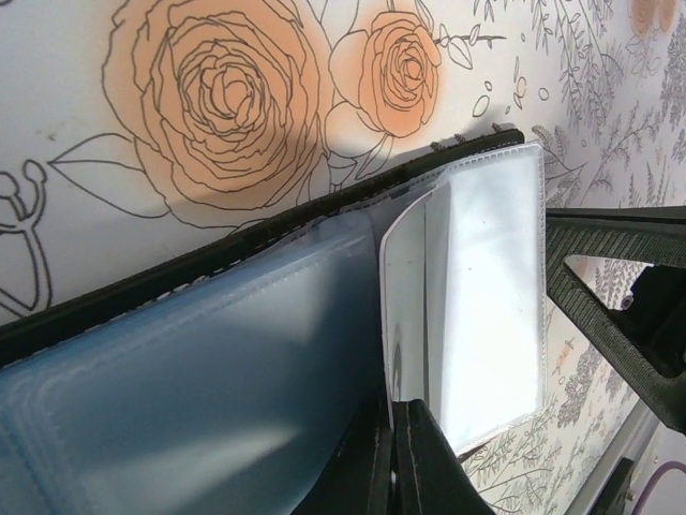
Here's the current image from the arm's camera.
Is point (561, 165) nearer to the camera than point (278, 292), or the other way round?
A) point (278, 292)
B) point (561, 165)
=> A
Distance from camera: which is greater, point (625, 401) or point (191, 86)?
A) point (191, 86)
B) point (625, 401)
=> B
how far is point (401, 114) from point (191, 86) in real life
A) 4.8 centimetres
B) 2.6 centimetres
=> A
